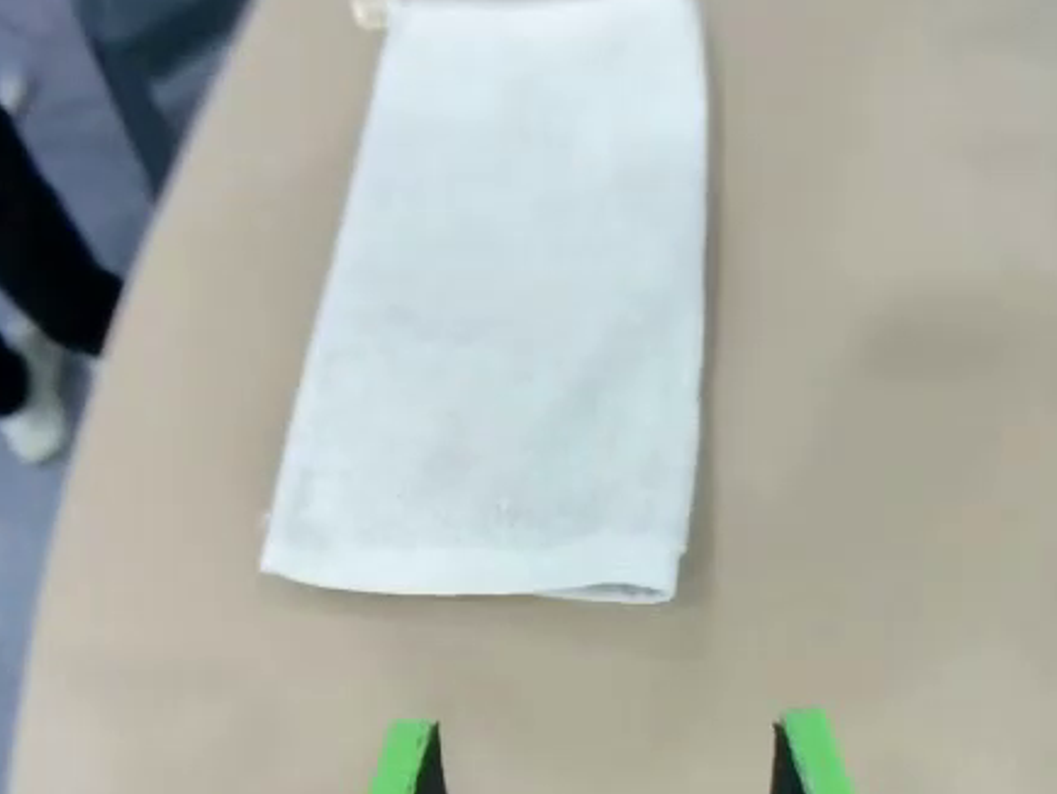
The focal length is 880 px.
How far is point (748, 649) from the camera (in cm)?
35.7
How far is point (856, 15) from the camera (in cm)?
46.6
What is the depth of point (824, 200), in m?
0.422
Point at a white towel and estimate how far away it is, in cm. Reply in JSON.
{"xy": [495, 432], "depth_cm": 38.1}
